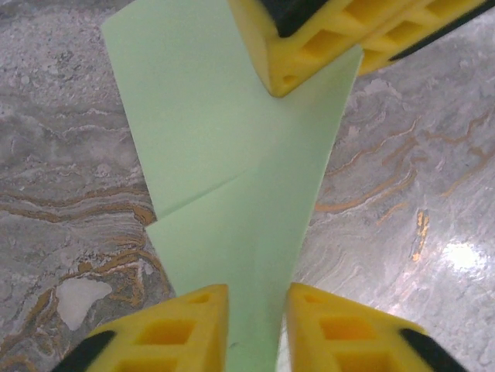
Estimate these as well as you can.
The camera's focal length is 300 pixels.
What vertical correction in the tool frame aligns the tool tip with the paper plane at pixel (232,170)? 0.020 m up
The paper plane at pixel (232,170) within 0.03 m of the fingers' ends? nope
